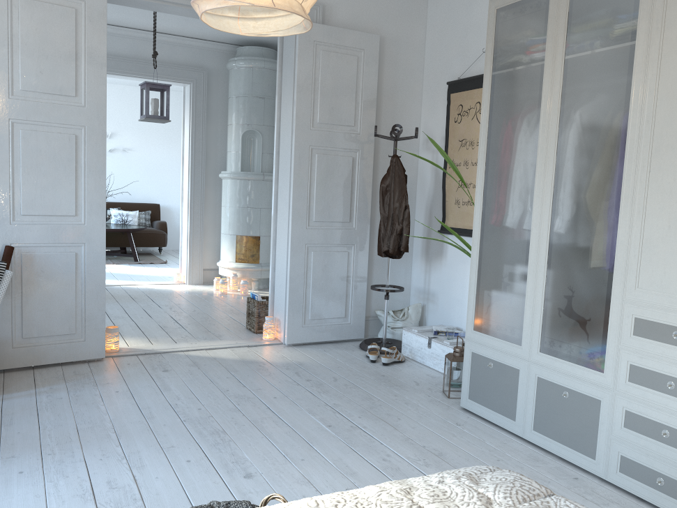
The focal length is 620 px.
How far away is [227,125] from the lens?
7.17 meters

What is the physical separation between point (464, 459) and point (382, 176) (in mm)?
2660

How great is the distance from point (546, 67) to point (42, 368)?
3.32 metres

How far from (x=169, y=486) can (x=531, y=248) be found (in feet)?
6.26

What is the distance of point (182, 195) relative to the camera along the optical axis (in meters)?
7.46

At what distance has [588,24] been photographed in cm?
508

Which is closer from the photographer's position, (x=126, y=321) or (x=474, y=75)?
(x=474, y=75)

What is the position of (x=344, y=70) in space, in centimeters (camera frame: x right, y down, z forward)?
(4, -135, 457)

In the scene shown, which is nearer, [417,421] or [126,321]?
[417,421]

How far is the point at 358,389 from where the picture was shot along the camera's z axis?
368cm

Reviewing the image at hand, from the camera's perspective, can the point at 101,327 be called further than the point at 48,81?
Yes

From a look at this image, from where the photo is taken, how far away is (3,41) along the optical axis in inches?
137

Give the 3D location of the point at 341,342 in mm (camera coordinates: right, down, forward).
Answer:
(22, 692, 4798)

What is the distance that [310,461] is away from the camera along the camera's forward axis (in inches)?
104

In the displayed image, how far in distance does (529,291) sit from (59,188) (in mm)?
2774

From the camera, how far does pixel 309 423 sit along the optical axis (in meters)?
3.10

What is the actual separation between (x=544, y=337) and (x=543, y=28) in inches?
112

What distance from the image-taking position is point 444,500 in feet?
3.72

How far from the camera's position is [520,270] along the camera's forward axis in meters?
5.32

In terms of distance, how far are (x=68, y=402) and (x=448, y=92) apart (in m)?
3.30

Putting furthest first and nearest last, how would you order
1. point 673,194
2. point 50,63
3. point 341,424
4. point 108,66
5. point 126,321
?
1. point 108,66
2. point 126,321
3. point 50,63
4. point 341,424
5. point 673,194

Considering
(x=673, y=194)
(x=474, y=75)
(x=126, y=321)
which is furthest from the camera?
(x=126, y=321)

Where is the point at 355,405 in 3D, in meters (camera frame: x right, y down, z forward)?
(0.10, 0.83, 3.38)
